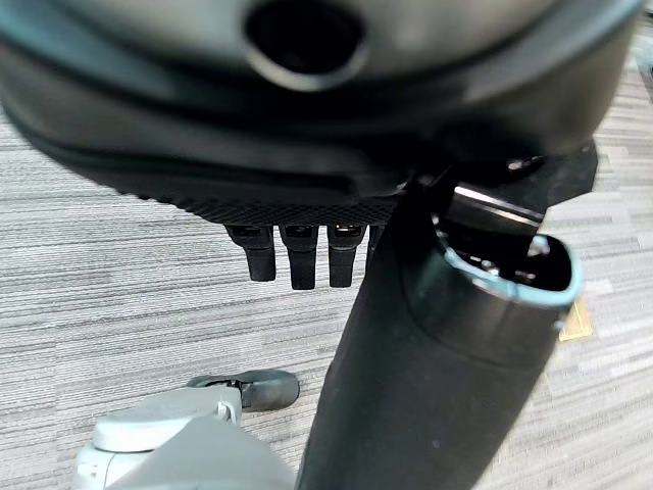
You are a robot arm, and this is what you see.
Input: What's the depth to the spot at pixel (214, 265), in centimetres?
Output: Approx. 57.5 cm.
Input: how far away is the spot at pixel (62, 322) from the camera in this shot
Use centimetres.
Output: Approx. 51.6 cm.
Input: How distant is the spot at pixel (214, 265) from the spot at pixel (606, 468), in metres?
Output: Approx. 1.044 m.
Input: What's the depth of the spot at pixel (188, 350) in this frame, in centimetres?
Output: Approx. 54.7 cm.
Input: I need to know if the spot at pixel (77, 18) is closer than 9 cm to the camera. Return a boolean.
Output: True
